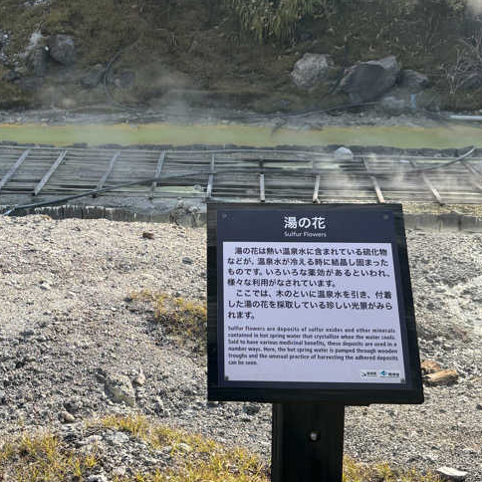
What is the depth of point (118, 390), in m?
4.445
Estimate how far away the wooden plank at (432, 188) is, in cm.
778.5
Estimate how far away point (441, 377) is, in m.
4.676
